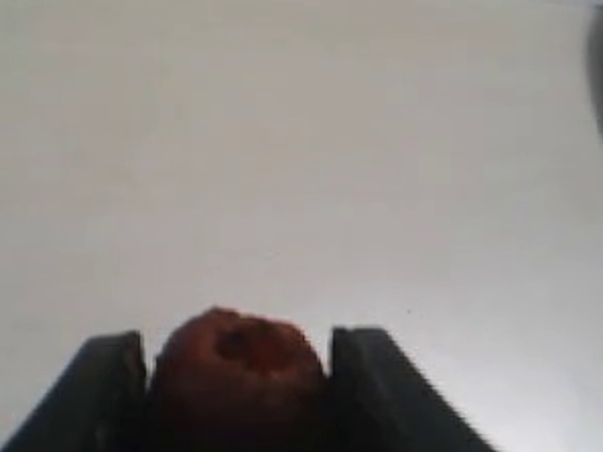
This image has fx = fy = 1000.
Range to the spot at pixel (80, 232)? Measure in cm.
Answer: It's about 33.3 centimeters away.
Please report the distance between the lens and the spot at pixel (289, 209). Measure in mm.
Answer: Roughly 414 millimeters from the viewpoint.
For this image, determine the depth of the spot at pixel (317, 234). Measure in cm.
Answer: I'd estimate 42.1 centimeters.
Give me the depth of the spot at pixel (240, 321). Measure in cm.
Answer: I'd estimate 11.8 centimeters.
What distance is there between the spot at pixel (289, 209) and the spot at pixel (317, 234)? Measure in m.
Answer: I'd say 0.017 meters.
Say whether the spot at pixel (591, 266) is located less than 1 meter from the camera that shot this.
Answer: yep
